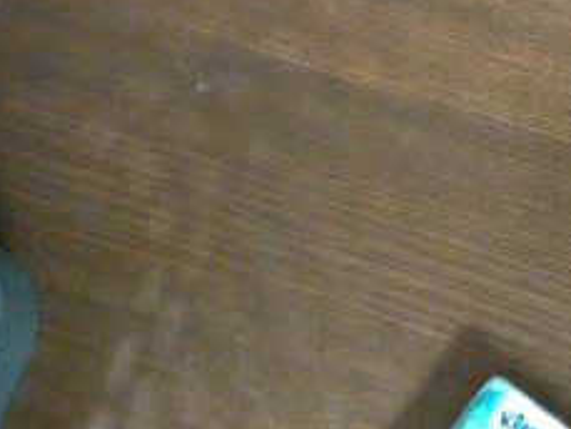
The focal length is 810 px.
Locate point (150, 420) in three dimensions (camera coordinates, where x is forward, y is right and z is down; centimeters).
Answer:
(38.9, -5.9, 9.5)

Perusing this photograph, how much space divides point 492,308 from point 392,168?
7.9cm

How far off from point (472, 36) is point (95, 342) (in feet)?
0.74

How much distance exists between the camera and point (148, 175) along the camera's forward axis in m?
0.41

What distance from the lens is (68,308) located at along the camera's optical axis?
409 millimetres

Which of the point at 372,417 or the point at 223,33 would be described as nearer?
the point at 372,417

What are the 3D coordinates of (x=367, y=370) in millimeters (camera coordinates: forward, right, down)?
(363, 37, 70)

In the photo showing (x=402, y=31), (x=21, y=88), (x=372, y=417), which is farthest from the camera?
(x=21, y=88)

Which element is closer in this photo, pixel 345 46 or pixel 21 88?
pixel 345 46

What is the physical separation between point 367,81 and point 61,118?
0.15m

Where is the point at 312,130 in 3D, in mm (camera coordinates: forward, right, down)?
(388, 14, -38)

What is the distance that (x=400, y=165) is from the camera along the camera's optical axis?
373 mm

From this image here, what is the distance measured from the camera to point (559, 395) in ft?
1.10

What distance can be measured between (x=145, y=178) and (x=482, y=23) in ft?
0.57

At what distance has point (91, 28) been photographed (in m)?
0.43

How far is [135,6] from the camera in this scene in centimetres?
42.4

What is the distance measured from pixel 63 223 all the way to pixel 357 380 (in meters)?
0.16

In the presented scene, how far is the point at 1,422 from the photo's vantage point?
41.0 centimetres

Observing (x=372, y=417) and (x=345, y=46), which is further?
(x=345, y=46)

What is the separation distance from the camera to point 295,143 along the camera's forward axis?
1.279 feet

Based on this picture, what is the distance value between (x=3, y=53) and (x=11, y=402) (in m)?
0.17

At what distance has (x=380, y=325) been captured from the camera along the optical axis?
14.34 inches

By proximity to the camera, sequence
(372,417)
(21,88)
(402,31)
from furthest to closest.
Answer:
(21,88) → (402,31) → (372,417)
